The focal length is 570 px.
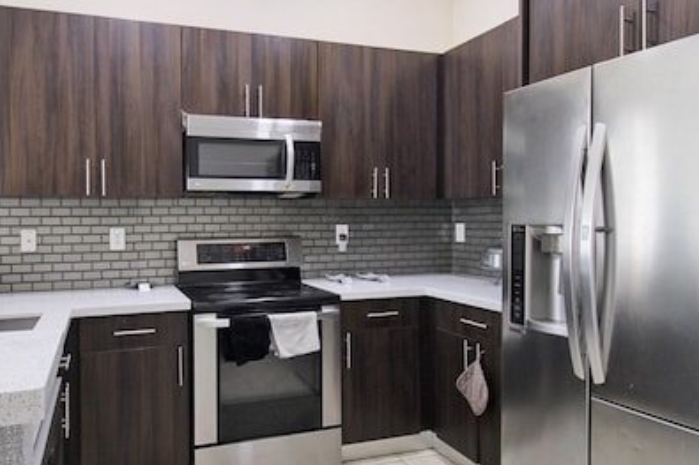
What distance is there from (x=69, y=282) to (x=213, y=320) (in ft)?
3.02

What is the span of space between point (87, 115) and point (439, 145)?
78.2 inches

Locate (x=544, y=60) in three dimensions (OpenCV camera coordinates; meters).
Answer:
(0.75, -0.66, 2.40)

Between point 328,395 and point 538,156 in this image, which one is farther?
point 328,395

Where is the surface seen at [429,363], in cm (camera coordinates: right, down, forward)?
(43, 73, 318)

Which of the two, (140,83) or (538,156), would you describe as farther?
(140,83)

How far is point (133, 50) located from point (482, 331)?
7.10ft

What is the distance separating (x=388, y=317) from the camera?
3.11m

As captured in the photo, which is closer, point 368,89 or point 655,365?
point 655,365

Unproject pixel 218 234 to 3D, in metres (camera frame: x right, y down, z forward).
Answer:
(-0.77, 0.01, 3.28)

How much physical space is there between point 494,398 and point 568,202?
46.4 inches

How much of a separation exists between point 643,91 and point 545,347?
875 millimetres

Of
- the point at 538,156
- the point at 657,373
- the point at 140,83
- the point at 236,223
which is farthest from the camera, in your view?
the point at 236,223

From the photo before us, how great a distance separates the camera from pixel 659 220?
5.67 feet

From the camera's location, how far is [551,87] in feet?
6.90

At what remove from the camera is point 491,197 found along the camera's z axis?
3.39 m

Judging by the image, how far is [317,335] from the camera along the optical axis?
2.85 meters

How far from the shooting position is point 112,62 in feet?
8.94

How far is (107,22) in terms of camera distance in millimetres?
2719

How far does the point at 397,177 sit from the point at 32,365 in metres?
2.75

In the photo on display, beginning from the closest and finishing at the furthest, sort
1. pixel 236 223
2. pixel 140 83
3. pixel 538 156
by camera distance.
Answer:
pixel 538 156 → pixel 140 83 → pixel 236 223

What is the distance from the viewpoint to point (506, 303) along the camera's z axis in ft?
7.37

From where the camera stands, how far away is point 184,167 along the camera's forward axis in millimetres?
2855
